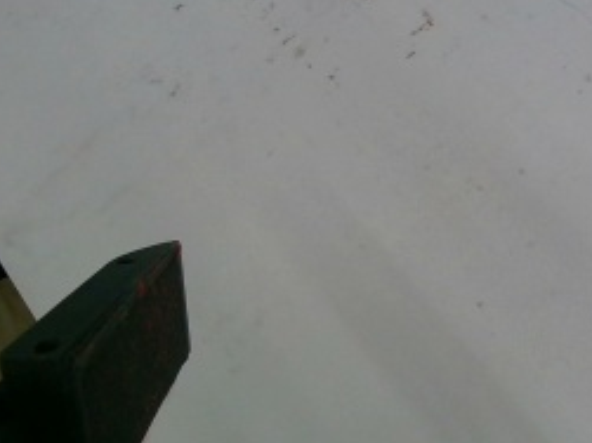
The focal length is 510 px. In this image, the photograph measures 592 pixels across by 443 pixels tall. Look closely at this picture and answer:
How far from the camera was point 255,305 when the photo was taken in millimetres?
230

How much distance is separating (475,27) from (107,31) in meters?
0.183

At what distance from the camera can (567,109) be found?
21.8cm

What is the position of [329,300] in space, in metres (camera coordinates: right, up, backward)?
(0.015, -0.035, -0.226)

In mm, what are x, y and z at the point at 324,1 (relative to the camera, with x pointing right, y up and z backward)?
(15, 108, -255)

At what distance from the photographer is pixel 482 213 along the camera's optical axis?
8.63 inches

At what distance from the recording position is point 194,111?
0.253m

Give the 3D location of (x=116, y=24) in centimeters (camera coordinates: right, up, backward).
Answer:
(-9.0, 10.0, -27.4)

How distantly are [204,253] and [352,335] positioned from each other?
76 millimetres

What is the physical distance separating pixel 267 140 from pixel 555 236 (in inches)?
5.35

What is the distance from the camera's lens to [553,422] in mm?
193

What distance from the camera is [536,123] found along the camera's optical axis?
0.220m

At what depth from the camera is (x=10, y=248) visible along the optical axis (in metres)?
0.260

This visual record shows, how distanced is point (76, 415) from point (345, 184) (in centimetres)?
17.9

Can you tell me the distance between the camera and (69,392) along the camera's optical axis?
6.4cm

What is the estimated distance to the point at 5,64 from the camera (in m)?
0.280

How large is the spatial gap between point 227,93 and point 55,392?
0.673 ft

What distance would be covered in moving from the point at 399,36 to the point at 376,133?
50mm
